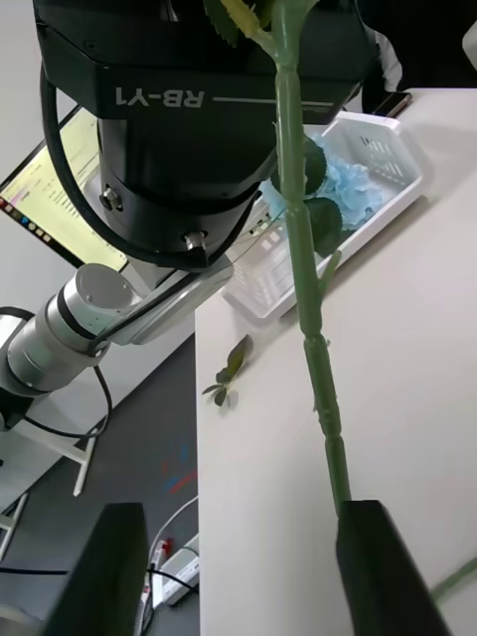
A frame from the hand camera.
i need the depth for the spot at [451, 310]
[centimetres]
Answer:
43.6
Tell me if the spot at [204, 324] is beyond 210 centimetres from the camera. Write 1 for yes and 0 for no.
Answer:
0
Guess how far the spot at [61, 348] is from the lens. [centimetres]
Answer:
29.8
Which is closer to the camera if you compare the spot at [266, 68] and the spot at [367, 292]?
Answer:
spot at [266, 68]
